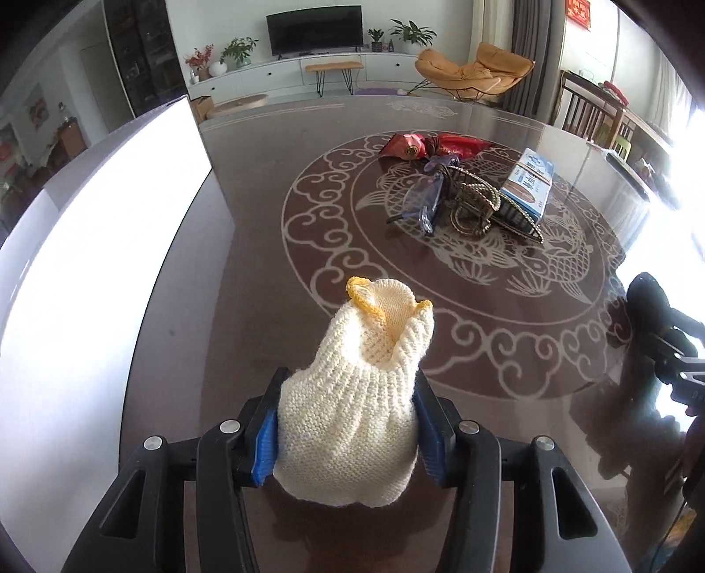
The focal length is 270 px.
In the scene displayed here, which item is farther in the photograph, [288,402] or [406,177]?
[406,177]

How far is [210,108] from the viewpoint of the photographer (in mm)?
1939

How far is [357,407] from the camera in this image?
8.7 cm

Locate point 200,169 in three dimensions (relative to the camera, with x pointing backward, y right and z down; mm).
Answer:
(-243, -161, -152)

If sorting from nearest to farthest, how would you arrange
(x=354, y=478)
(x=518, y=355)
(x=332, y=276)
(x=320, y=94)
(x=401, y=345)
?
1. (x=354, y=478)
2. (x=401, y=345)
3. (x=518, y=355)
4. (x=332, y=276)
5. (x=320, y=94)

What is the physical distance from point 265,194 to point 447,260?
167mm

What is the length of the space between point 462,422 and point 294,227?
17.3 cm

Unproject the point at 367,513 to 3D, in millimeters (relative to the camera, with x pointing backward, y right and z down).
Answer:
(-100, 10, 97)

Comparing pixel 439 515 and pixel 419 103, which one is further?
pixel 419 103

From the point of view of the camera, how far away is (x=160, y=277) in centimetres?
18.2

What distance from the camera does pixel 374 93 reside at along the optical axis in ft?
6.031

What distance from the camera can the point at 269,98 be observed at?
2.021 m

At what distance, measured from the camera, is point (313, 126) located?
0.312 meters

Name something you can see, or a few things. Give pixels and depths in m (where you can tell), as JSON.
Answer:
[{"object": "white box", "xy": [102, 229]}, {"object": "dark patterned table", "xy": [247, 273], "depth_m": 0.177}, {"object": "yellow cuff", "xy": [358, 292], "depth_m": 0.127}]

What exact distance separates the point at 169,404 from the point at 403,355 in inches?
5.38

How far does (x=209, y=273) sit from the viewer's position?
18.0 centimetres

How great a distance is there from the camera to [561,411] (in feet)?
0.373

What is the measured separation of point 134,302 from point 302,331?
129mm
